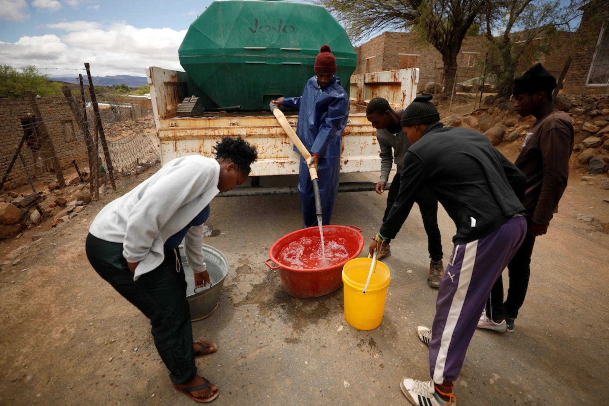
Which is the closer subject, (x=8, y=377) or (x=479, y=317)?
(x=479, y=317)

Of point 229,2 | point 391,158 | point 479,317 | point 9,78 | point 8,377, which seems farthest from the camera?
point 9,78

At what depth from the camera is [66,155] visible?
9.91 meters

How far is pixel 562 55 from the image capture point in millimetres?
8727

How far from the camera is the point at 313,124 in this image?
2842mm

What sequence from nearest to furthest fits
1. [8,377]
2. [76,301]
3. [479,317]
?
[479,317], [8,377], [76,301]

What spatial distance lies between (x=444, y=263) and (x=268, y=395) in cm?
196

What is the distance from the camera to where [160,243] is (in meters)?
1.35

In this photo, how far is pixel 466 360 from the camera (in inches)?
74.8

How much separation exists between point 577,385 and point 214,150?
3166 mm

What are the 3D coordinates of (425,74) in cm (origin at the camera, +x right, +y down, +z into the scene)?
(584, -618, 1465)

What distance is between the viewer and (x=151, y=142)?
363 inches

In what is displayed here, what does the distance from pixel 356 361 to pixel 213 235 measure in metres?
2.17

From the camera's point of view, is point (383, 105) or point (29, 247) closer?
point (383, 105)

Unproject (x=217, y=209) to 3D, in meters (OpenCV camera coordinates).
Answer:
(-1.16, 0.08, 4.15)

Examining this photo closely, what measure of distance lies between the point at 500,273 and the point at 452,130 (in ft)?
2.42

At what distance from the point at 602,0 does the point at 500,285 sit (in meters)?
9.01

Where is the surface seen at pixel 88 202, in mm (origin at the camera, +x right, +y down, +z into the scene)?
(-3201, -8, 4619)

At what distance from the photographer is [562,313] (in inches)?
89.6

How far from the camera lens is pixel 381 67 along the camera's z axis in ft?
47.9

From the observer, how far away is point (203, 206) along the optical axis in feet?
4.46

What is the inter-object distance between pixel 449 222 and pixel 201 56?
139 inches

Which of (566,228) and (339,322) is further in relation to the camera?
(566,228)
